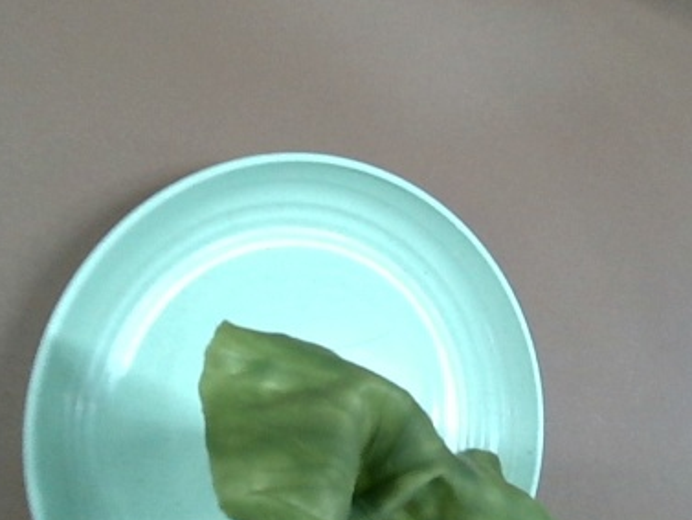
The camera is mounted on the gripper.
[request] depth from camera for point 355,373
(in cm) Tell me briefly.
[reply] Somewhere near 15.6 centimetres.
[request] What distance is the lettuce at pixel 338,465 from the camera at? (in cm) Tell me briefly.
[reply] 14.1 centimetres from the camera.
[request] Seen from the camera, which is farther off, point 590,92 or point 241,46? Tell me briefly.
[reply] Point 590,92 lies farther out.
